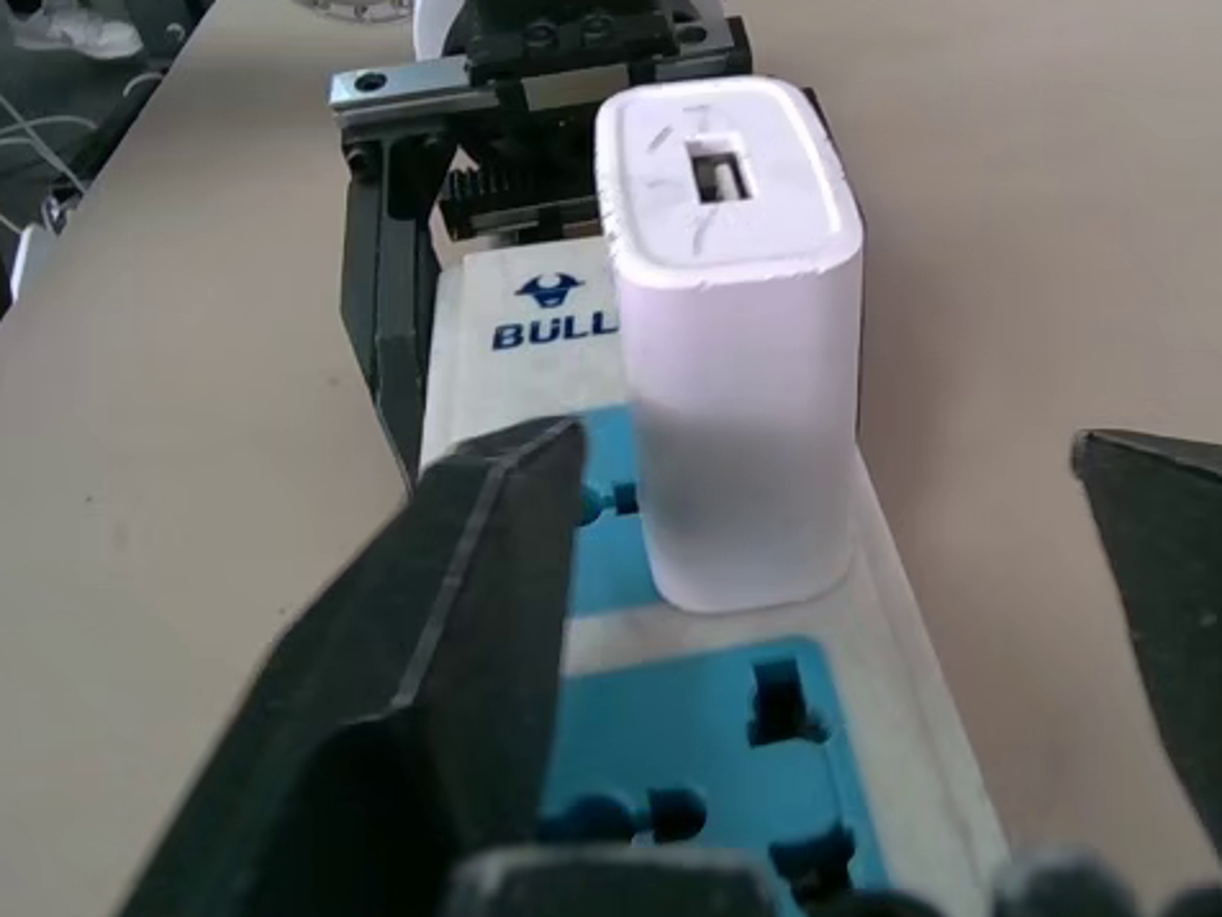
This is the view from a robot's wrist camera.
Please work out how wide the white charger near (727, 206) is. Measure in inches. 1.0
